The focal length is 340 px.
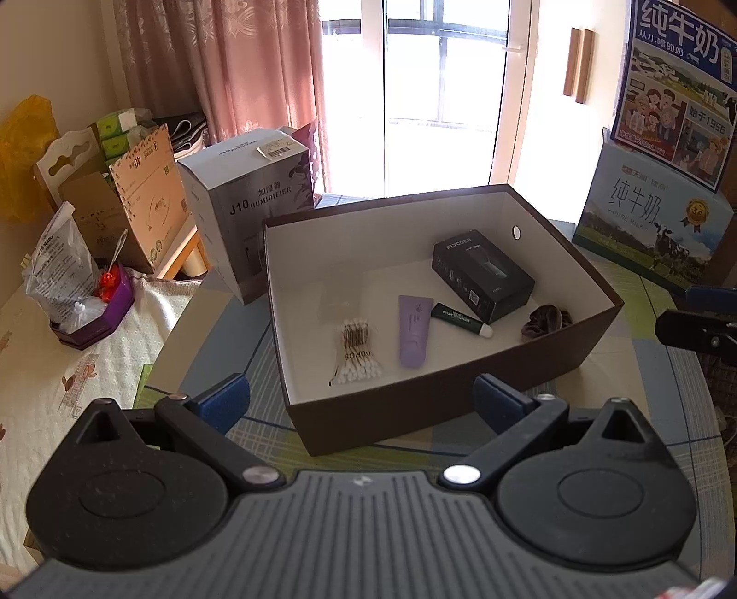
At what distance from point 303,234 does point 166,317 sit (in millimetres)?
602

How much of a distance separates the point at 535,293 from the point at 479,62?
1337mm

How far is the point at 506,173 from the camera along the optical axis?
5.087 feet

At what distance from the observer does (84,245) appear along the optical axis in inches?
31.39

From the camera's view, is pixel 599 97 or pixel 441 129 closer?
pixel 599 97

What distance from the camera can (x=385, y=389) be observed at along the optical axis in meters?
0.24

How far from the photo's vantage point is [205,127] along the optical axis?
1.27 metres

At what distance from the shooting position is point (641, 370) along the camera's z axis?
349 millimetres

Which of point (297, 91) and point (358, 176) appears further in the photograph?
point (358, 176)

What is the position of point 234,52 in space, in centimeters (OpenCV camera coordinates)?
(-53.0, -99.8, 109.8)

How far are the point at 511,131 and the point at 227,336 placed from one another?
1.55 meters

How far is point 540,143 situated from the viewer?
106.9cm

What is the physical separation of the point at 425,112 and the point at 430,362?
4.717ft

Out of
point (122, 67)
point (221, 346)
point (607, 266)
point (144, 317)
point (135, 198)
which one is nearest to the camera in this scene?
point (221, 346)

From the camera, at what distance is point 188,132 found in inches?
45.33

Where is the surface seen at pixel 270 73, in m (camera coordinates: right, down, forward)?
(-0.383, -0.923, 1.196)

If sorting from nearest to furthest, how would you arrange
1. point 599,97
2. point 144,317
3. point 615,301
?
point 615,301, point 599,97, point 144,317

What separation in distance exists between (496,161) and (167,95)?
168.5cm

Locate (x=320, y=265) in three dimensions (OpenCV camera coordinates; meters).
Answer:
(-0.055, -0.037, 0.459)

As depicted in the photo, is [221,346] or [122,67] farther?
[122,67]

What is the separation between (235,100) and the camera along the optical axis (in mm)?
1253

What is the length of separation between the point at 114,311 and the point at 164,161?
0.59 meters

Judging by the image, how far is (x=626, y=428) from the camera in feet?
0.22
